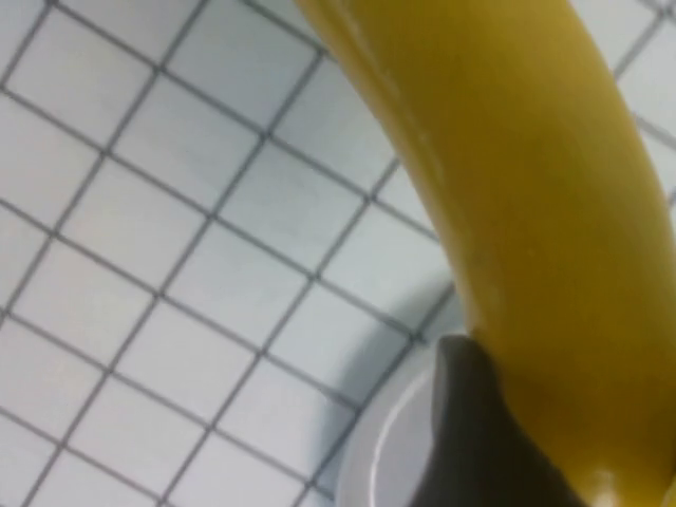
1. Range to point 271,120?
24.5 cm.
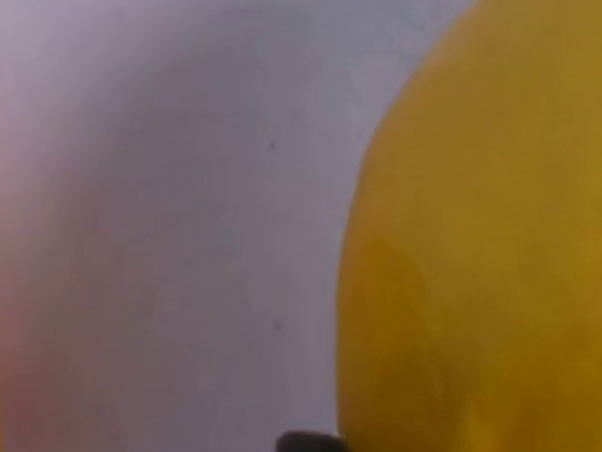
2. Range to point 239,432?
16.7 cm.
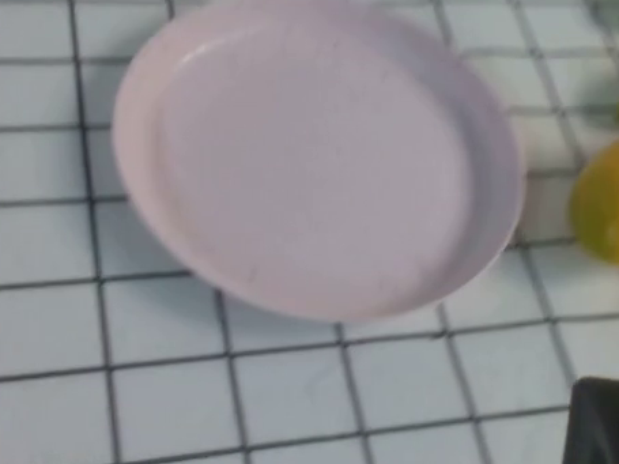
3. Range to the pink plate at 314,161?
38.5 cm.
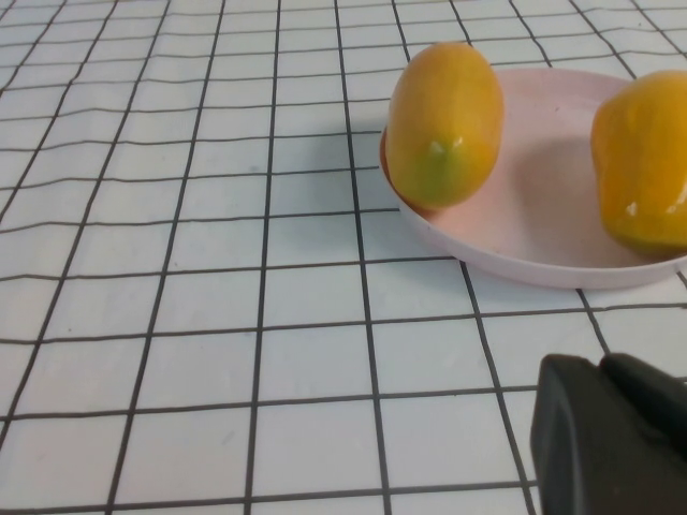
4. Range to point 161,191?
37.1 cm.
